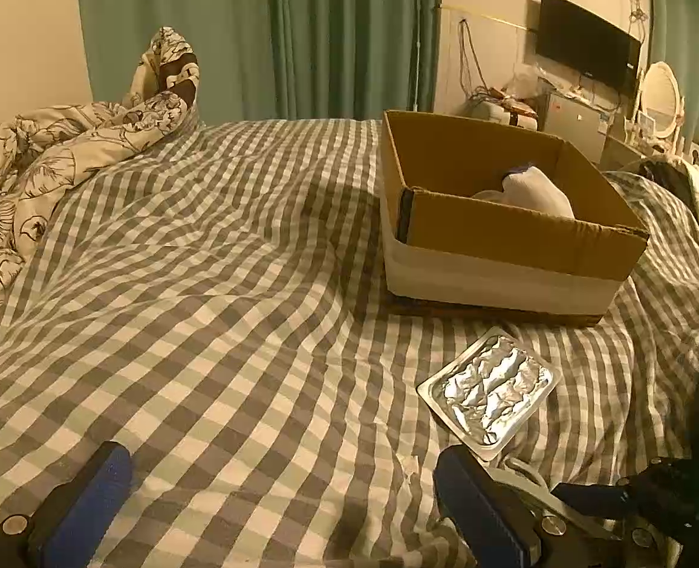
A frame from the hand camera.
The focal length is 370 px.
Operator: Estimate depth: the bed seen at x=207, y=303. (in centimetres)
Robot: 18.5
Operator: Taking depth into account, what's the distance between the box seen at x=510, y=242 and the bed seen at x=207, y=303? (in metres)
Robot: 0.196
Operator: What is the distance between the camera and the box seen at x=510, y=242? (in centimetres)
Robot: 23.8
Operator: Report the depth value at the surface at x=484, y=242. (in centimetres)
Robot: 24.1
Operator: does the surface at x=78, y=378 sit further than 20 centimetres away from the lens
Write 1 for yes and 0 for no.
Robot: 0
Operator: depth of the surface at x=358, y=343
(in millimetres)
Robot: 261
